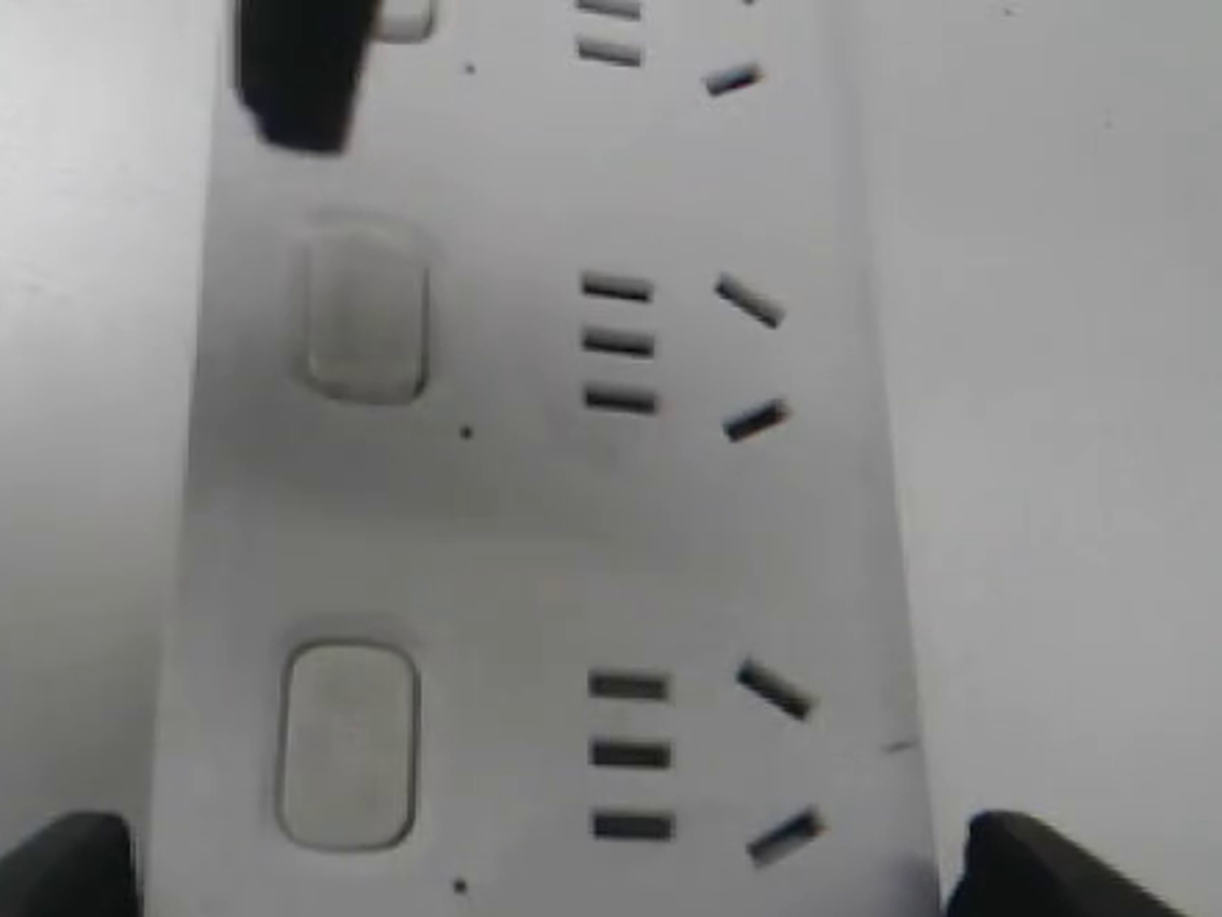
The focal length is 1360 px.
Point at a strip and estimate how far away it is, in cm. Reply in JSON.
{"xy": [544, 555], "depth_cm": 12.6}
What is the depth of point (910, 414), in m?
0.18
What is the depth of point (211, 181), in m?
0.13
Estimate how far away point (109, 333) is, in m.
0.16
